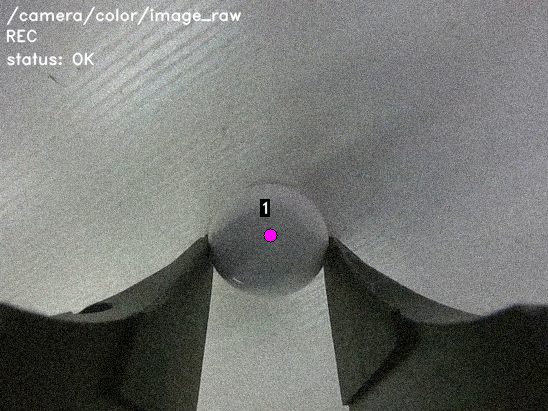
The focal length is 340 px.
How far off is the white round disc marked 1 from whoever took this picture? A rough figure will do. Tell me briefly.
Looks like 13 centimetres.

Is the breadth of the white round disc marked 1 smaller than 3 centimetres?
no

